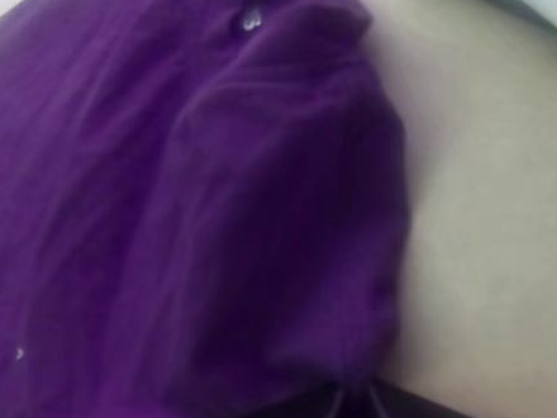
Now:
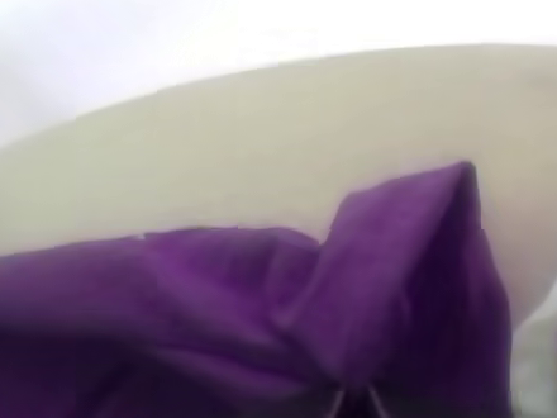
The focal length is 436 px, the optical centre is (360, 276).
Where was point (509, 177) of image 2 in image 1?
out of view
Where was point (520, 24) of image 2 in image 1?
out of view
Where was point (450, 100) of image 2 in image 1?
out of view
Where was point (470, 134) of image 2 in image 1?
out of view
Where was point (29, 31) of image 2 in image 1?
out of view
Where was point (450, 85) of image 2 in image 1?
out of view
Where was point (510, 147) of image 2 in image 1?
out of view
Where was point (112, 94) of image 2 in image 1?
out of view
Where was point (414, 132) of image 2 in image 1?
out of view
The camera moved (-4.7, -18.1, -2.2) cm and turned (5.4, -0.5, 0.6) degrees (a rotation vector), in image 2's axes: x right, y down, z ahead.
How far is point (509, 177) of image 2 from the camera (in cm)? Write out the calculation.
Same point in image 1: out of view, so can't triangulate
Depth by eye ≈ 23.6 cm
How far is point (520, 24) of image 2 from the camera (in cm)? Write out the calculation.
Same point in image 1: out of view, so can't triangulate
Depth by eye ≈ 29.1 cm
